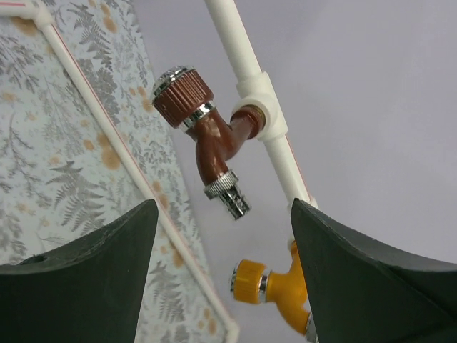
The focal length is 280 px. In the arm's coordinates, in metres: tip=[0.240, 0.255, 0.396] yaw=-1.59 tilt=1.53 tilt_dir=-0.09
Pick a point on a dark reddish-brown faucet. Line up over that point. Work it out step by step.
Dark reddish-brown faucet: at (183, 98)
Spot straight below the gripper: left of the image
Offset right in the image ≈ -0.026 m (as if seen from straight overhead; perspective puts the point's pixel right of the landing spot)
Offset up in the image ≈ 0.067 m
Image right, in the arm's axes = (cos(yaw), sin(yaw)) = (cos(-1.59), sin(-1.59)) = (-0.019, -1.000)
Image up, in the arm's axes = (-sin(yaw), cos(yaw)) = (1.000, -0.019)
Move = offset right * image right + offset up * image up = -0.026 * (-0.019, -1.000) + 0.067 * (1.000, -0.019) = (0.067, 0.025) m
Target = tip + move = (0.240, 0.255) + (0.067, 0.025) = (0.307, 0.280) m
Length of the move = sqrt(0.067^2 + 0.025^2) = 0.072 m
Lined up to begin with (within 0.02 m)? 0.072 >= 0.02, so no
